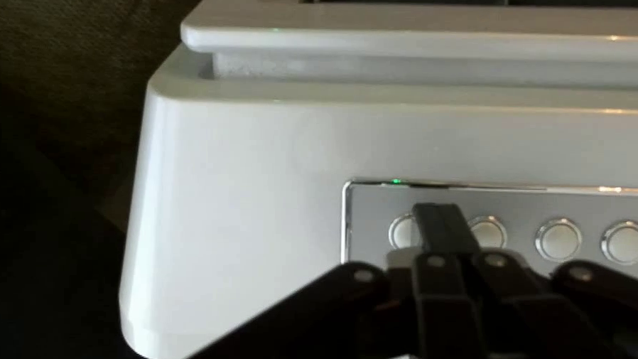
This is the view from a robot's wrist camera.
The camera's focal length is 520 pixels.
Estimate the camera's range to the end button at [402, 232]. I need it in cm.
18.2 centimeters
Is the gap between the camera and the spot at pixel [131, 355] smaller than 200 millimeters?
No
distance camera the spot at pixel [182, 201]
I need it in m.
0.192 meters
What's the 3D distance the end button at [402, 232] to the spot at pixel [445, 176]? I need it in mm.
25 millimeters
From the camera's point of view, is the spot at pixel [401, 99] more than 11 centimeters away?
Yes
